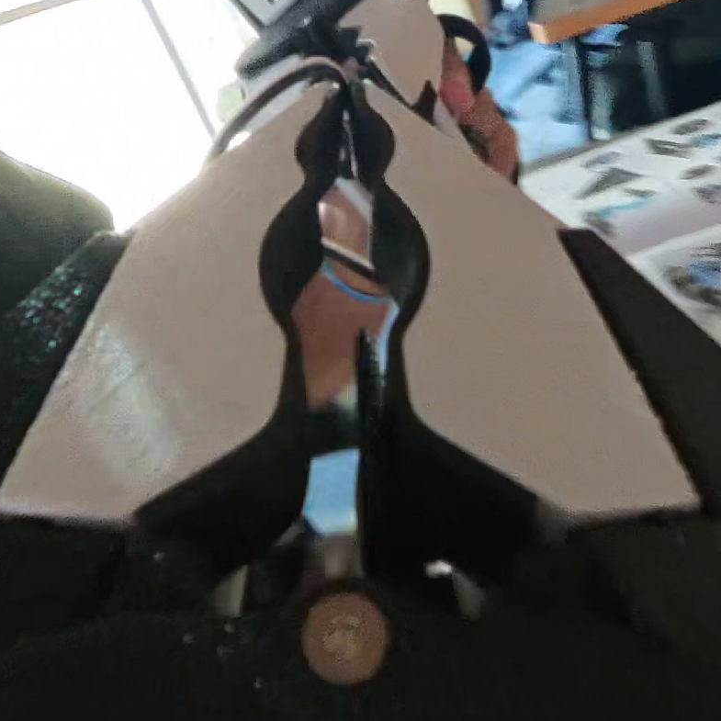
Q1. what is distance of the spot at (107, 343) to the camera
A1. approx. 8.1 cm

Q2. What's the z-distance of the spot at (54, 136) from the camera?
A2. approx. 224.1 cm

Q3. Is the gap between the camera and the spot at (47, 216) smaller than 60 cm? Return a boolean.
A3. true

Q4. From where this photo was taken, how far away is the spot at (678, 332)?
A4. approx. 8.3 cm

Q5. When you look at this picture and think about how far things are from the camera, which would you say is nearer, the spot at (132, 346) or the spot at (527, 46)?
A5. the spot at (132, 346)

